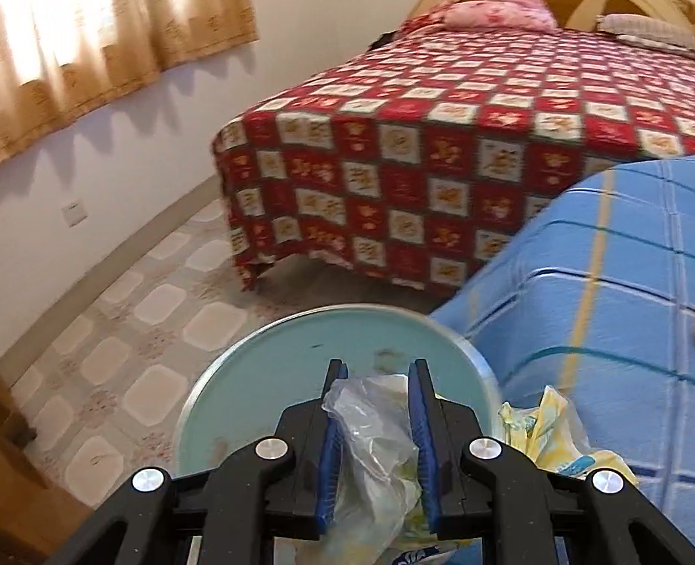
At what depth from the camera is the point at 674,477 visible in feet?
0.48

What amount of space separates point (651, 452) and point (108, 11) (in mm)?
1824

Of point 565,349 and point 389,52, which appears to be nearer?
point 565,349

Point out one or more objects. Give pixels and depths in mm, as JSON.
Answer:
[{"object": "red checked cover", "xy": [475, 137], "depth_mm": 658}, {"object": "round light-blue trash bin", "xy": [258, 367], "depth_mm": 324}]

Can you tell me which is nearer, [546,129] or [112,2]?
[546,129]

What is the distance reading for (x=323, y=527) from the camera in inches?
2.52

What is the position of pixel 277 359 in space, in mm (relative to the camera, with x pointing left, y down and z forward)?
(59, 64, 332)

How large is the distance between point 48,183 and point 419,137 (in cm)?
133.4

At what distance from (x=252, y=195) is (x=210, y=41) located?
1.12m

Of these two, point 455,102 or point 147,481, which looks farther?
point 455,102

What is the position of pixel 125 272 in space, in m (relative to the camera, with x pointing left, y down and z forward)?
(0.956, -0.037, 1.562)

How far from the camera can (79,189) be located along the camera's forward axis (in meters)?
1.30

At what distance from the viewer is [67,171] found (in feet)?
4.04

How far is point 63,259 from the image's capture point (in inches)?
51.34

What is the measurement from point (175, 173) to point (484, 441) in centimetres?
191.8

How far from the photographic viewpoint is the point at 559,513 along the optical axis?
0.06m

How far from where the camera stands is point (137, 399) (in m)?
1.03

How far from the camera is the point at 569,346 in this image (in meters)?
0.24
